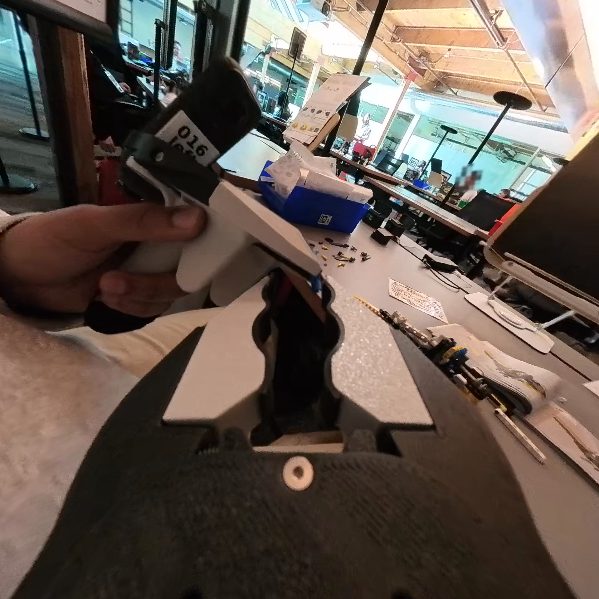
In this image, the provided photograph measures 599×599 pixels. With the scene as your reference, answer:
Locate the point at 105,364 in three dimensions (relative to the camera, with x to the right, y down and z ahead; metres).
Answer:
(-0.150, 0.050, 0.194)

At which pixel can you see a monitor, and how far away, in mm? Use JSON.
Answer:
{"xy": [551, 226], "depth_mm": 599}

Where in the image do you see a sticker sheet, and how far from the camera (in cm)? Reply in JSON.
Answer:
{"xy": [418, 301], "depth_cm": 60.0}

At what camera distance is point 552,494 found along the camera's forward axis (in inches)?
11.58

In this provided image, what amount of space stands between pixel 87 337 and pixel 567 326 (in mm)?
2910

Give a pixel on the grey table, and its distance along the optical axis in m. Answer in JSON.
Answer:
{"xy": [366, 279], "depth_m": 0.596}

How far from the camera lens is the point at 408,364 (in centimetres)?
7.9

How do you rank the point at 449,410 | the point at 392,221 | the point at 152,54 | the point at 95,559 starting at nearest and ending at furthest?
1. the point at 95,559
2. the point at 449,410
3. the point at 392,221
4. the point at 152,54

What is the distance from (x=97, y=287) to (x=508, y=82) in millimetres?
7538

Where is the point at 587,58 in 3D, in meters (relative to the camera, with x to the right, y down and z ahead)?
(3.766, -3.149, 3.288)

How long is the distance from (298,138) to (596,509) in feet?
5.186

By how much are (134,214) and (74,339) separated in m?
0.130

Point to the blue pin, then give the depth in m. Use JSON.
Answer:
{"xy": [315, 285], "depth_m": 0.123}

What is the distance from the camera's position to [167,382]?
72mm

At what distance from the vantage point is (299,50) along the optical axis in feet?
12.434

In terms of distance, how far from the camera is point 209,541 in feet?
0.136

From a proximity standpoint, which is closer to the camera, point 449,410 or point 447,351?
point 449,410

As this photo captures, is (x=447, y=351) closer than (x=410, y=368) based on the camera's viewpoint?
No

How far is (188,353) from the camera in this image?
0.269ft

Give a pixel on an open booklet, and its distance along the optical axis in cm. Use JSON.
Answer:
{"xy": [518, 382], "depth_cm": 41.3}

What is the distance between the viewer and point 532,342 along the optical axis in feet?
2.098

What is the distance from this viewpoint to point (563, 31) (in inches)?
115.47
